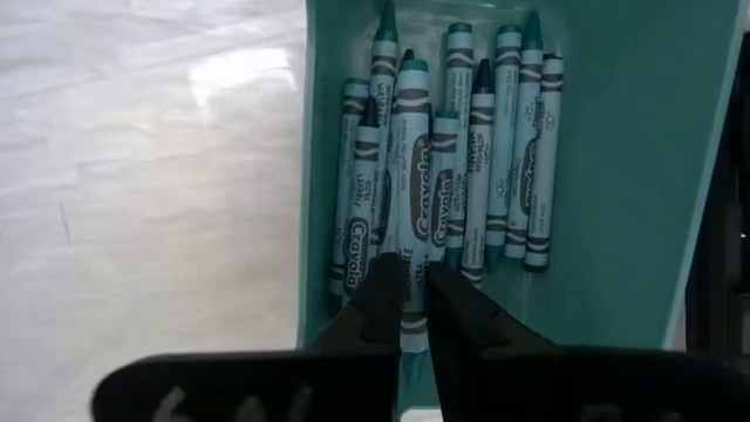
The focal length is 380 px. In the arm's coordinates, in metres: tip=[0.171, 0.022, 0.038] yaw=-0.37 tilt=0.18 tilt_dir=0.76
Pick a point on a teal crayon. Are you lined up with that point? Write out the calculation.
Teal crayon: at (409, 223)
Where the gripper would land: (396, 234)
Gap right in the image ~ 0.001 m
Gap up in the image ~ 0.012 m
Image right, in the arm's axes = (cos(yaw), sin(yaw)) = (cos(-0.37), sin(-0.37)) = (0.932, -0.362)
Image up, in the arm's axes = (-sin(yaw), cos(yaw)) = (0.362, 0.932)
Move = gap right * image right + gap up * image up = 0.001 * (0.932, -0.362) + 0.012 * (0.362, 0.932) = (0.005, 0.011) m
Target = tip + move = (0.171, 0.022) + (0.005, 0.011) = (0.176, 0.033) m
Length of the move = sqrt(0.005**2 + 0.011**2) = 0.012 m
Lined up (within 0.02 m)? 0.012 < 0.02, so yes
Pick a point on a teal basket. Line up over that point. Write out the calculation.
Teal basket: at (609, 176)
Where the gripper would land: (396, 234)
Gap right in the image ~ 0.067 m
Gap up in the image ~ 0.027 m
Image right, in the arm's axes = (cos(yaw), sin(yaw)) = (cos(-0.37), sin(-0.37)) = (0.932, -0.362)
Image up, in the arm's axes = (-sin(yaw), cos(yaw)) = (0.362, 0.932)
Move = gap right * image right + gap up * image up = 0.067 * (0.932, -0.362) + 0.027 * (0.362, 0.932) = (0.072, 0.001) m
Target = tip + move = (0.171, 0.022) + (0.072, 0.001) = (0.243, 0.023) m
Length of the move = sqrt(0.072**2 + 0.001**2) = 0.072 m
Already lined up (within 0.02 m)? 0.072 >= 0.02, so no
